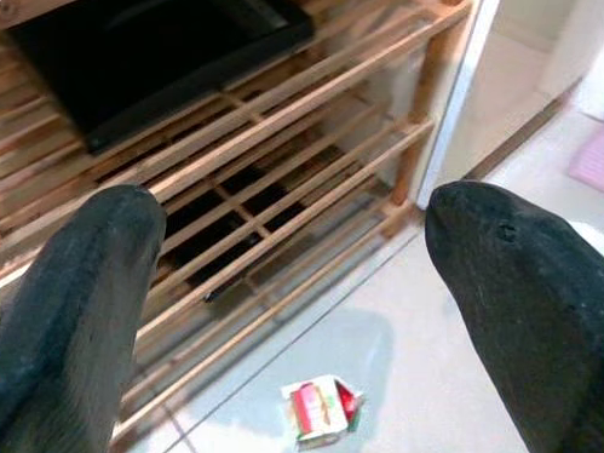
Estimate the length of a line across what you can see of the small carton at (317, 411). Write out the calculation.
Physical span ~ 10.5 cm
Endpoints: (290, 419), (362, 399)
Apparent span = sqrt((362 - 290)**2 + (419 - 399)**2) = 75 px
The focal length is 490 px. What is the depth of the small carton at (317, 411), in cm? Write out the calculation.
Depth = focal length * physical span / apparent span = 490 * 10.5 / 75 = 68.6 cm
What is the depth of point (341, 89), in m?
0.482
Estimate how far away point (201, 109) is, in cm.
46.3
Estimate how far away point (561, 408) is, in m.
0.066
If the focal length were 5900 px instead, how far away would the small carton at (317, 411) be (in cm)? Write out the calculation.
Depth = focal length * physical span / apparent span = 5900 * 10.5 / 75 = 826.0 cm
